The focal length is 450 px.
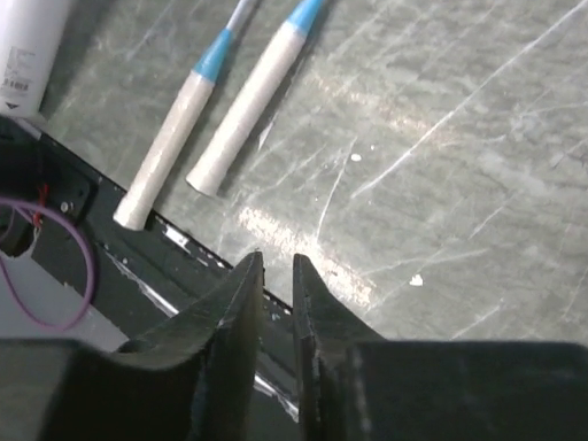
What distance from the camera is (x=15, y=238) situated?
0.52 metres

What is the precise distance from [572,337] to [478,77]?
189 mm

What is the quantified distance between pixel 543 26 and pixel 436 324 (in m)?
0.22

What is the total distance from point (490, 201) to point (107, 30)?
17.05 inches

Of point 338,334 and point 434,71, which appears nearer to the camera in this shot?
point 338,334

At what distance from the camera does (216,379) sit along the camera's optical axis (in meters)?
0.07

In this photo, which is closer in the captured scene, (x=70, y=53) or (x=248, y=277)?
(x=248, y=277)

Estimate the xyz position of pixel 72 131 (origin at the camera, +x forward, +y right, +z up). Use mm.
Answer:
(502, -249, 100)

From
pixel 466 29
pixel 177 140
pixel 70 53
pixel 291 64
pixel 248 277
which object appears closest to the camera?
pixel 248 277

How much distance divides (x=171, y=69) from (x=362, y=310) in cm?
29.8

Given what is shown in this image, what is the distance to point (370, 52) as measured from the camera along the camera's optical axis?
362mm

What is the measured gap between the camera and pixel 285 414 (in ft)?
1.21

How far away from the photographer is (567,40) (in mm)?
303

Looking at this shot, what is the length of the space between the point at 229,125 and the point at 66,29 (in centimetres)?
28.8

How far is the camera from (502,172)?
12.44 inches

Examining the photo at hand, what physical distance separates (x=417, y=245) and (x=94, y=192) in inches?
13.26

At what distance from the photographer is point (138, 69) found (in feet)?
1.53

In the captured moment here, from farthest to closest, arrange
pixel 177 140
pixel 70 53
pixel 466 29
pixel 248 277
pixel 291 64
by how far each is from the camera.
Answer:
1. pixel 70 53
2. pixel 177 140
3. pixel 291 64
4. pixel 466 29
5. pixel 248 277

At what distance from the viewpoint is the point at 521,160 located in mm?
311

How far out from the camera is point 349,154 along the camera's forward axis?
14.33 inches

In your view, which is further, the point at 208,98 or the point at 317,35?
the point at 208,98

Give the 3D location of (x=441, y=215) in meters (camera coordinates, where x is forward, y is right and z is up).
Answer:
(0.332, 0.108, 0.004)

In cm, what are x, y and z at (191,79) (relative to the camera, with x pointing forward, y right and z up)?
(40.3, -9.3, 12.7)
